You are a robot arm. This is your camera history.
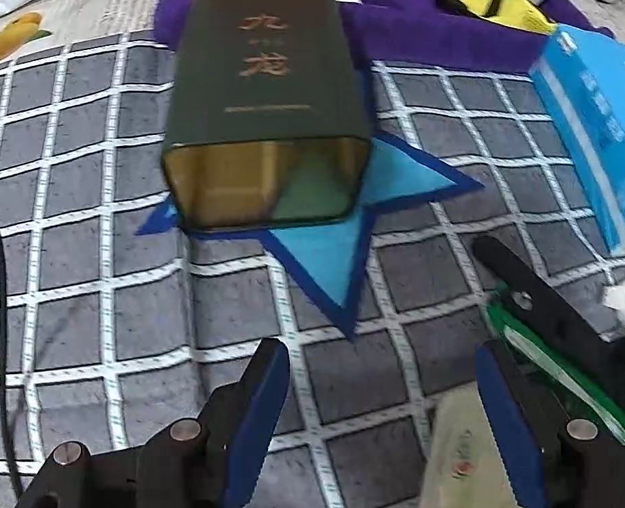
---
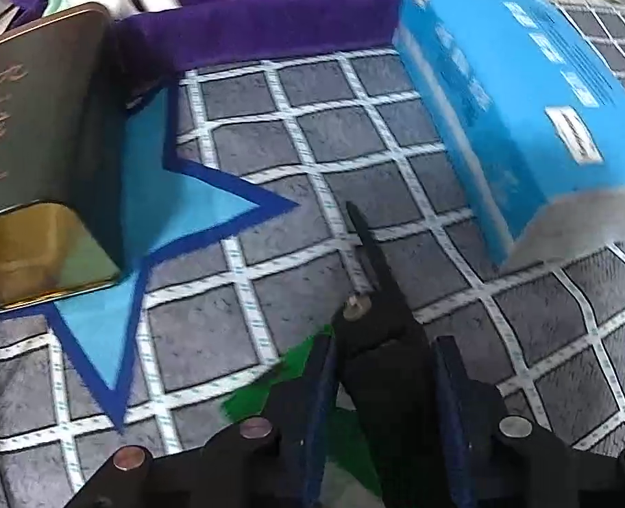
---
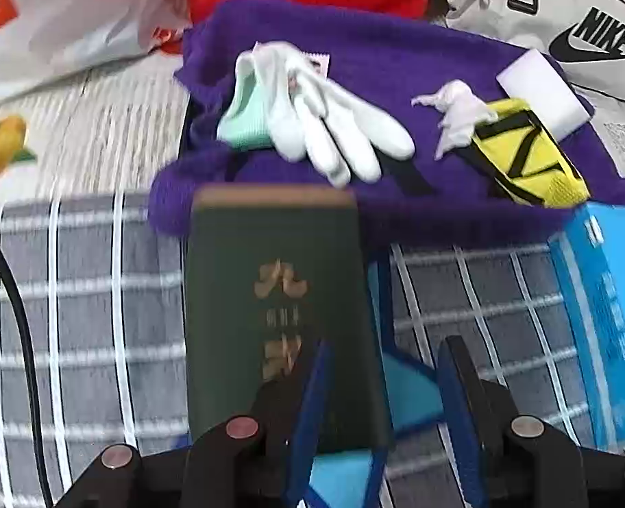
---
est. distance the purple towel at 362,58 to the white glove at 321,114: 13.1 cm
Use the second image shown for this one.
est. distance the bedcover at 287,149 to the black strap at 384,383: 11.7 cm
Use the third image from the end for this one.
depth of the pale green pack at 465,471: 11.9 cm
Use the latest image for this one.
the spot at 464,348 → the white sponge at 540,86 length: 30.1 cm
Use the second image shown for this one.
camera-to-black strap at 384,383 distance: 11.1 cm
